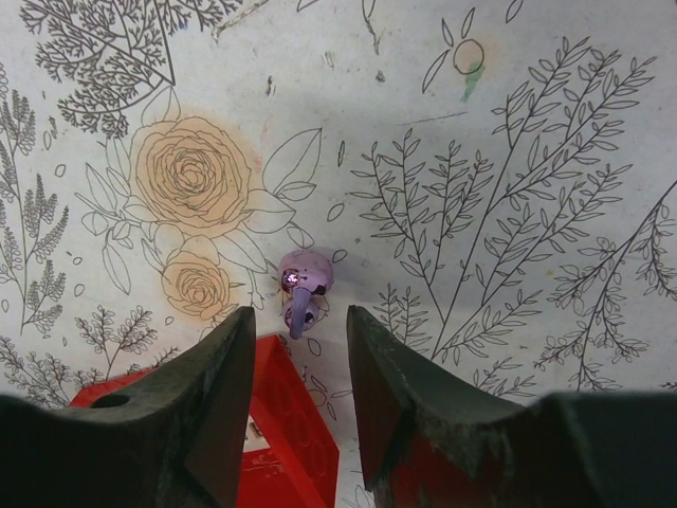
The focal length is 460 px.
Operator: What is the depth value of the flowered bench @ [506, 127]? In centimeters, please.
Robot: Approximately 13.2 centimeters.
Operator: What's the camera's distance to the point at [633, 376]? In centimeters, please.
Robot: Approximately 16.6 centimeters.
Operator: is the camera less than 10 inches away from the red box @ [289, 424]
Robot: Yes.
